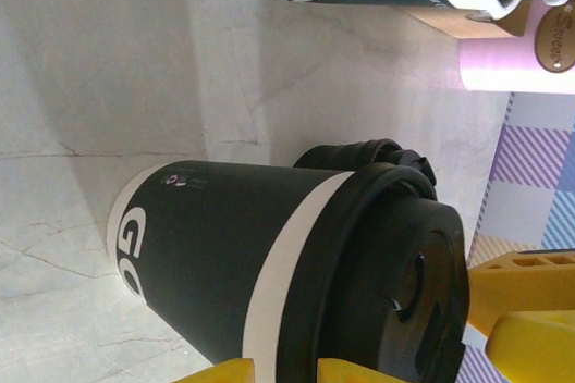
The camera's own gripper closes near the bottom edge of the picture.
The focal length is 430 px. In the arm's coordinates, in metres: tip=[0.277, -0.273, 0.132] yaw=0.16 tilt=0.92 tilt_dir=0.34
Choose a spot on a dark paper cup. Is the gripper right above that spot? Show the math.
Dark paper cup: at (212, 251)
Going straight down, the gripper lands at: (277, 377)
Error right in the picture ≈ 0.016 m, after correcting for the viewing angle (in raw pixels, the point is left of the landing spot)
Error up in the picture ≈ 0.016 m
Picture right, in the arm's axes = (cos(yaw), sin(yaw)) = (cos(0.16), sin(0.16)) = (0.987, 0.159)
Picture up, in the arm's axes = (-sin(yaw), cos(yaw)) = (-0.159, 0.987)
Move = error right × picture right + error up × picture up = 0.016 × (0.987, 0.159) + 0.016 × (-0.159, 0.987) = (0.013, 0.018) m
Goal = tip + move = (0.277, -0.273) + (0.013, 0.018) = (0.290, -0.255) m
Length of the move = √(0.013² + 0.018²) = 0.022 m
Lined up (within 0.02 m)? 0.022 ≥ 0.02, so no
